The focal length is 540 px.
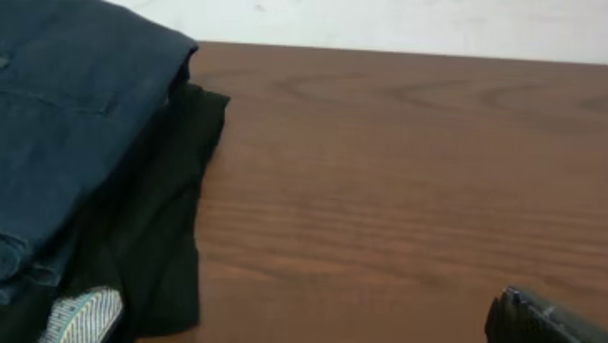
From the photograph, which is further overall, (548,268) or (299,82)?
(299,82)

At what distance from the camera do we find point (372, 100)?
0.518 metres

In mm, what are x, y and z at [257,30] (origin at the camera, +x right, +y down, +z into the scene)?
(-52, -154, 581)

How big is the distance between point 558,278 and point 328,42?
340 millimetres

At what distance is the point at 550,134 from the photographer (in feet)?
1.653

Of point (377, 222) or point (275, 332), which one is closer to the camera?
point (275, 332)

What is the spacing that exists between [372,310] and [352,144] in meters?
0.167

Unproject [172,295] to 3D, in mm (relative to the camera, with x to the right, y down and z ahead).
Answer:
(-71, 66, 288)

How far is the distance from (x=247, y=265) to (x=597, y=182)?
292mm

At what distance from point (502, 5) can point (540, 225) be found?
0.289m

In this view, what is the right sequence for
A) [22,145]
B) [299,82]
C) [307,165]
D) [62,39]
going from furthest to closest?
[299,82] → [307,165] → [62,39] → [22,145]

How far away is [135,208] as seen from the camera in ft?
0.952

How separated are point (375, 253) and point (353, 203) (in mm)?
48

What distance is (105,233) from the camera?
0.878 ft

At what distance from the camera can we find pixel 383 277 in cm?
33.9

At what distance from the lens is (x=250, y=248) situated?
1.123 feet

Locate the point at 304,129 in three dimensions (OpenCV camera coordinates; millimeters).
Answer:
(-1, -36, 462)

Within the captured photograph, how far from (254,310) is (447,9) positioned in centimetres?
41.7

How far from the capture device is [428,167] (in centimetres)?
43.9

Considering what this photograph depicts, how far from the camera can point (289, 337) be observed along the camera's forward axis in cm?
29.5

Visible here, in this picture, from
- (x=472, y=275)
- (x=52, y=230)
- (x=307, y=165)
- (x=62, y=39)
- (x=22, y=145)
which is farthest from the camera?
(x=307, y=165)

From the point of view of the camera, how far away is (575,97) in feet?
1.881

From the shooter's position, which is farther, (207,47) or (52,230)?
(207,47)
